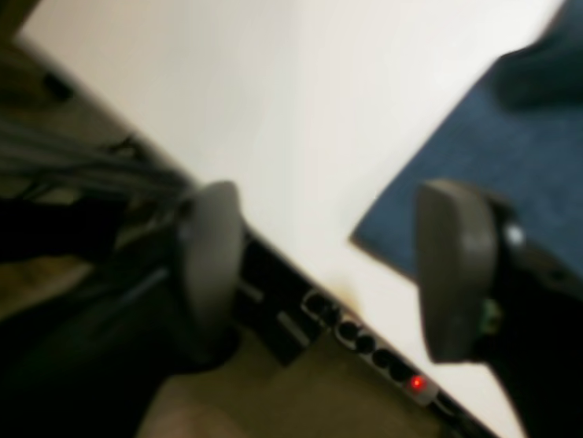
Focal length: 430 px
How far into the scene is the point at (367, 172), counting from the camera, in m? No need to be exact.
~0.18 m
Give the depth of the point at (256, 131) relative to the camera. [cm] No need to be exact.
~19 cm
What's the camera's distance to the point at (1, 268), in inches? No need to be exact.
~43 in
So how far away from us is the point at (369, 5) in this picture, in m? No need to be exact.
~0.19 m
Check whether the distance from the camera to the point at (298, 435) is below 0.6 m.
No
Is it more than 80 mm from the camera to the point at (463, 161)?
Yes
